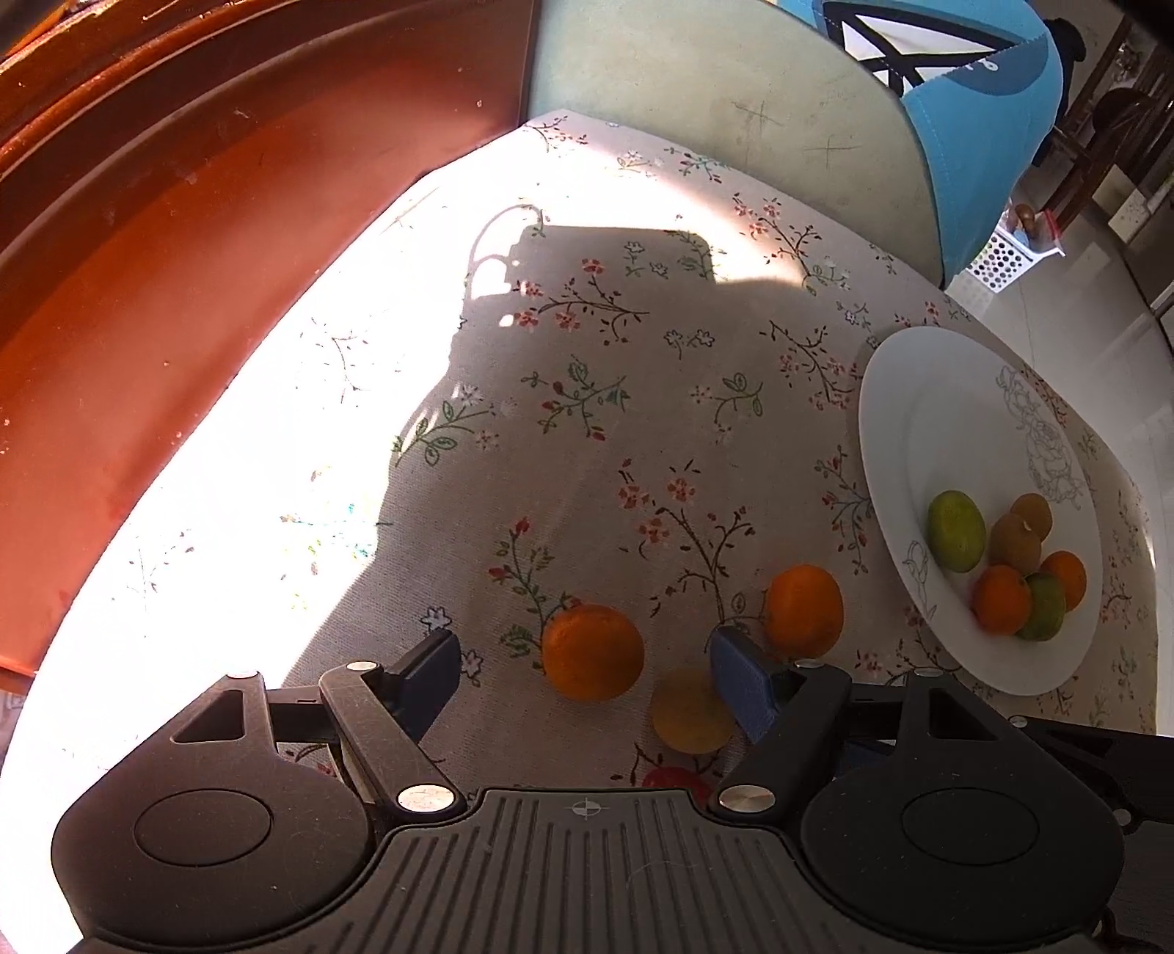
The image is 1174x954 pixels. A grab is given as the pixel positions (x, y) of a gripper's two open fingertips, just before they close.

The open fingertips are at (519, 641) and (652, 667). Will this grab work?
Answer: Yes

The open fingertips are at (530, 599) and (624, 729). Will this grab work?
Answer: Yes

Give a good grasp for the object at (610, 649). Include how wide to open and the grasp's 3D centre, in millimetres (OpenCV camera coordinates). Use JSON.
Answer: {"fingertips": [[539, 592], [635, 722]], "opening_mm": 53, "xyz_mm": [0, 49, 173]}

